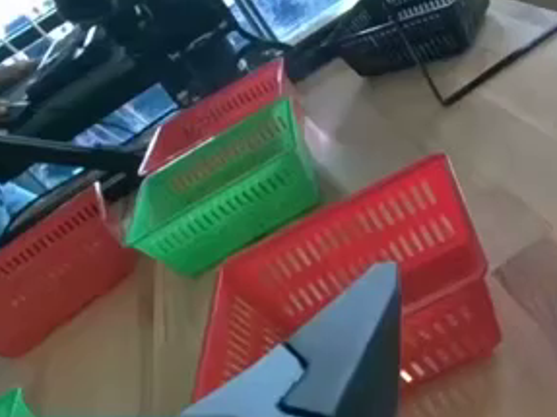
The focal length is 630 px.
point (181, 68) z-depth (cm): 74.5
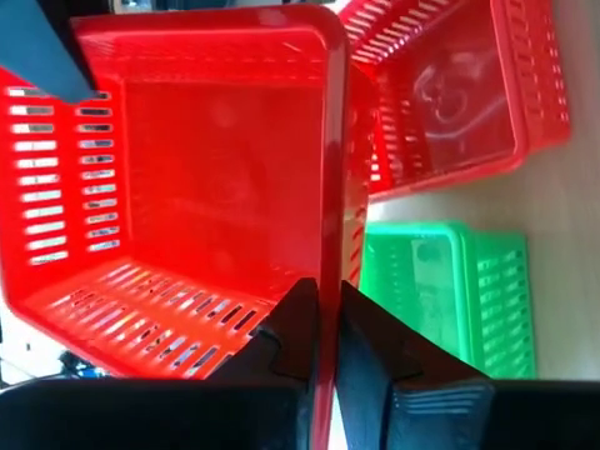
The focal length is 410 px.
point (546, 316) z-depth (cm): 19.9
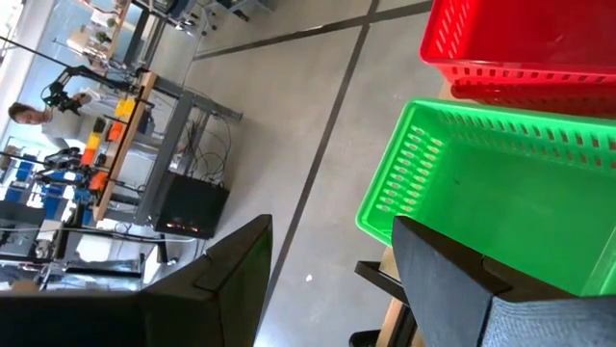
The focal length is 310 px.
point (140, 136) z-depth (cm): 267.6
